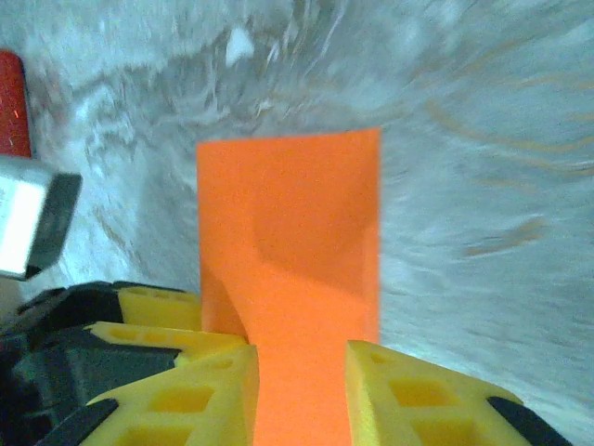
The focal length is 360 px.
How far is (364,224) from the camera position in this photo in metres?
0.137

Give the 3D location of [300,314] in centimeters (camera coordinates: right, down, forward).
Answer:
(0.1, 3.9, 15.5)

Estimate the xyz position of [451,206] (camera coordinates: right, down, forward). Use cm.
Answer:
(4.9, -0.5, 11.6)

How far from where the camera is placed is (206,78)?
0.199 meters

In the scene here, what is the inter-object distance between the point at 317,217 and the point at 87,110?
0.919 ft

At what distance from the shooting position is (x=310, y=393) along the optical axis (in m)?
0.157

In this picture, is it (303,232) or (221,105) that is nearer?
(303,232)

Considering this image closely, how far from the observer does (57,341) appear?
13.2 centimetres

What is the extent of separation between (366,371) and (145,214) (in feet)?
0.744

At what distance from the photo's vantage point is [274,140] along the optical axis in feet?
0.529

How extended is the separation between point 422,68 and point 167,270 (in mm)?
199

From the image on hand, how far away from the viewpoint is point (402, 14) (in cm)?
12.2

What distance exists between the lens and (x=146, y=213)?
0.259m

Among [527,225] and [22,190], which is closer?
[527,225]

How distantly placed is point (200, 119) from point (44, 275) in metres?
0.400

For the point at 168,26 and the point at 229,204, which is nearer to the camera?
the point at 229,204

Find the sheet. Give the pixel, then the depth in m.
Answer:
[292,214], 0.154 m

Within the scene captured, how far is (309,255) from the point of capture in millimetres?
150
